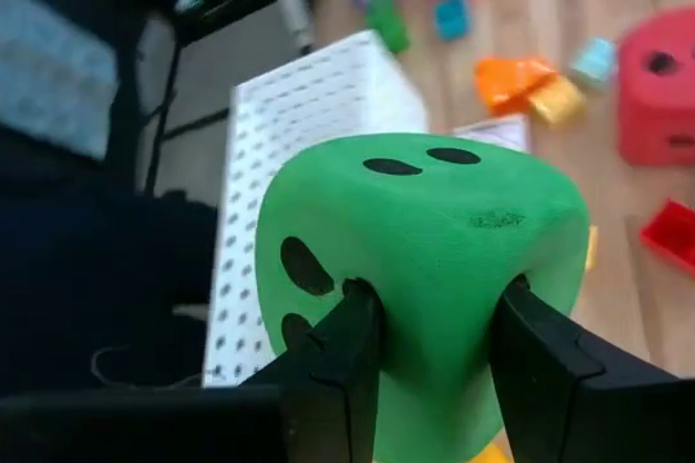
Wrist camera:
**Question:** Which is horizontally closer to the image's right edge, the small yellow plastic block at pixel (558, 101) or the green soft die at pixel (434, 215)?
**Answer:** the small yellow plastic block

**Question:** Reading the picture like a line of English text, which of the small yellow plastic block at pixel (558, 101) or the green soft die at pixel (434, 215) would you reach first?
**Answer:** the green soft die

